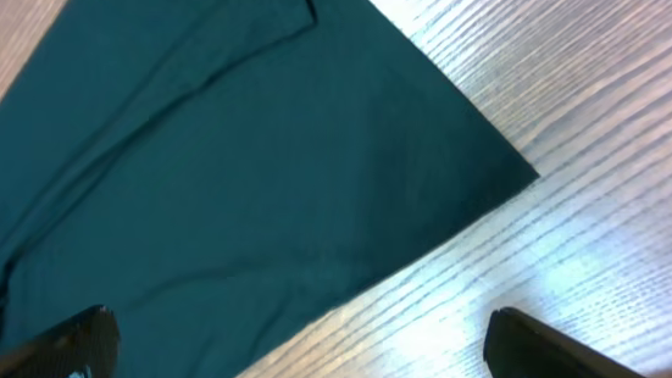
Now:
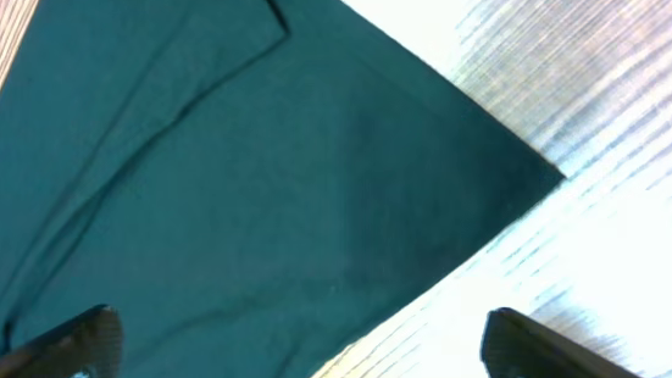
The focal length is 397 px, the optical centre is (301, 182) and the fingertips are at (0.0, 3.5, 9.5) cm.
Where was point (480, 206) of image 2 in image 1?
[464, 195]
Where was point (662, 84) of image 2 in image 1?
[628, 105]
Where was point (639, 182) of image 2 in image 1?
[601, 187]
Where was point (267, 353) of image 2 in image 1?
[253, 312]
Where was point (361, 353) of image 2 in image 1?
[340, 321]
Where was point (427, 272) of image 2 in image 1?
[410, 251]
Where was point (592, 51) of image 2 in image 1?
[572, 69]
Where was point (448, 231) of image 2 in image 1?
[433, 214]
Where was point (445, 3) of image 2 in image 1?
[455, 12]
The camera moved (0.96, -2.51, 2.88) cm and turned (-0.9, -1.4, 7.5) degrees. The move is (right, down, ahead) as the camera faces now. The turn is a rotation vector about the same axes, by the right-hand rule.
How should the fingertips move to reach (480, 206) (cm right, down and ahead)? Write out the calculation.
Match in image 1: (464, 195)
Lens distortion: small
Corrected for the turn = (464, 195) rotated by (0.9, 1.4, -7.5) degrees = (475, 167)
Parallax in y = 167 - 206 = -39 px
Pixels from centre = 167 - 182 = -15 px
Depth = (focal length * move down - pixels from centre * move ahead) / parallax = (397 * (-2.51) - (-15) * 2.88) / (-39) = (-996.47 - (-43.2)) / (-39) = -953.27 / (-39) = 24.4 cm
Right of the camera = (x - centre x) * depth / focal length = (480 - 301) * 24.4 / 397 = 11.0 cm
Down from the camera = (y - centre y) * depth / focal length = (206 - 182) * 24.4 / 397 = 1.5 cm
From the fingertips = (right, down, depth) - fingertips = (11.0, 1.5, 24.4) - (0.0, 3.5, 9.5) = (11.0, -2.0, 14.9) cm
Would closing now pinch that exact spot? no
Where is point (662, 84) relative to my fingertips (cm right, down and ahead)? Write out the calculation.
Match in image 1: (628, 105)
Lens distortion: small
Corrected for the turn = (628, 105) rotated by (0.9, 1.4, -7.5) degrees = (632, 53)
Parallax in y = 53 - 84 = -31 px
Pixels from centre = 53 - 182 = -129 px
Depth = (focal length * move down - pixels from centre * move ahead) / parallax = (397 * (-2.51) - (-129) * 2.88) / (-31) = (-996.47 - (-371.52)) / (-31) = -624.95 / (-31) = 20.2 cm
Right of the camera: about 18.6 cm
Down from the camera: about -5.0 cm
From the fingertips = (right, down, depth) - fingertips = (18.6, -5.0, 20.2) - (0.0, 3.5, 9.5) = (18.6, -8.5, 10.7) cm
Would closing now pinch that exact spot? no
